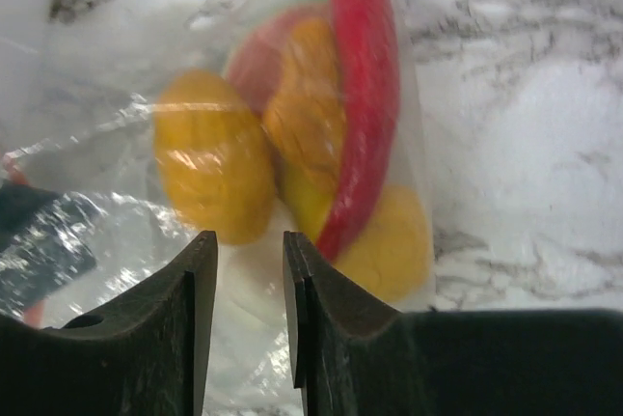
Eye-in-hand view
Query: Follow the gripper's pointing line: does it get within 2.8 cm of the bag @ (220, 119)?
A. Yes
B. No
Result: A.
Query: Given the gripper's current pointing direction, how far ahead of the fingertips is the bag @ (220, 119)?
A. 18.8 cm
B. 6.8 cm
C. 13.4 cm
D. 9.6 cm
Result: B.
